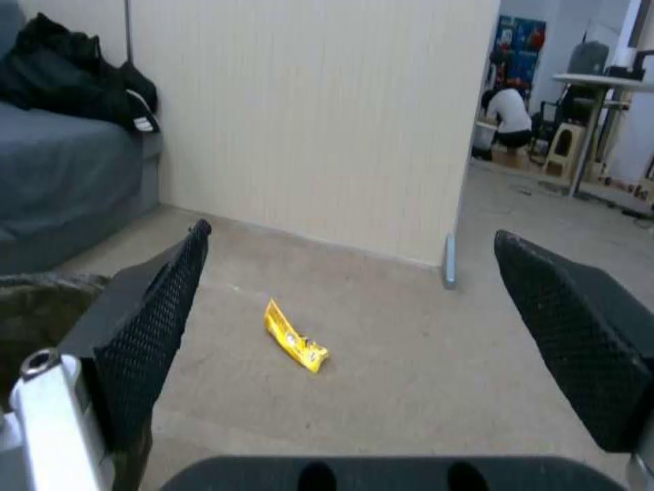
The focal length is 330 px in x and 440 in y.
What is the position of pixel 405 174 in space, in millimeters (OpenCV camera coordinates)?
(280, -202, 1257)

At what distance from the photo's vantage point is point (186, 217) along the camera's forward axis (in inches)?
53.76

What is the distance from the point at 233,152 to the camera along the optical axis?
4.362 ft

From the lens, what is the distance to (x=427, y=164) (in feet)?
4.059

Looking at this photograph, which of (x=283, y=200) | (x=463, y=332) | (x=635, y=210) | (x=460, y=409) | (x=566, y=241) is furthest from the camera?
(x=635, y=210)

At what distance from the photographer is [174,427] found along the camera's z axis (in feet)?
2.007

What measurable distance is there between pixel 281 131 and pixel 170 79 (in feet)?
1.501

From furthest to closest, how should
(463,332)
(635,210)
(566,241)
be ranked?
(635,210), (566,241), (463,332)

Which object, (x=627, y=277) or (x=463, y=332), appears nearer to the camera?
(x=463, y=332)

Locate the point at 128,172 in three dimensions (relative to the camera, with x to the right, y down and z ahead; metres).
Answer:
(-0.691, -0.194, 1.148)

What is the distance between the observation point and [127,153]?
113.0 centimetres

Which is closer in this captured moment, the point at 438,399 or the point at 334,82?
the point at 438,399

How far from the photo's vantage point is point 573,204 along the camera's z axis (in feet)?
8.811

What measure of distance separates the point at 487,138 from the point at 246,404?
12.803 ft

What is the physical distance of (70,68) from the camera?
1.104 metres

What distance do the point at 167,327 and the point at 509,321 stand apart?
1.174 m

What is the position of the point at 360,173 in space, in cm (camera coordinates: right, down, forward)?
(11.7, -21.0, 128.1)

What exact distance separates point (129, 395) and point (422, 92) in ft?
4.084

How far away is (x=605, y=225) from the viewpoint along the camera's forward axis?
229.6cm

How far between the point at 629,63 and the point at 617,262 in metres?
1.735

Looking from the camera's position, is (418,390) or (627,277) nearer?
(418,390)

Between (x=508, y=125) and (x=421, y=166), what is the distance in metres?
4.072

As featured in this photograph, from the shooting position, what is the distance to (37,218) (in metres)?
0.840
